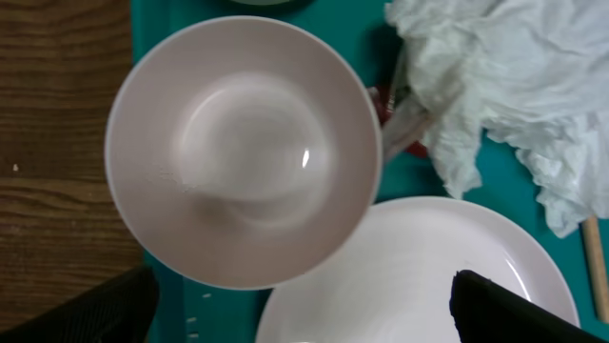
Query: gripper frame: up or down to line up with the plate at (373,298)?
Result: It's down in the gripper's frame.
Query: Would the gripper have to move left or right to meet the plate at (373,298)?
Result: Right, as far as I can tell.
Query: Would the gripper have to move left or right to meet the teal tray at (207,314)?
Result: Left, as far as I can tell.
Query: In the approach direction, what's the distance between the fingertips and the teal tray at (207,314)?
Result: About 58mm, forward only.
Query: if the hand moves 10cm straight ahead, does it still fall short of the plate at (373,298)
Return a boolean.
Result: false
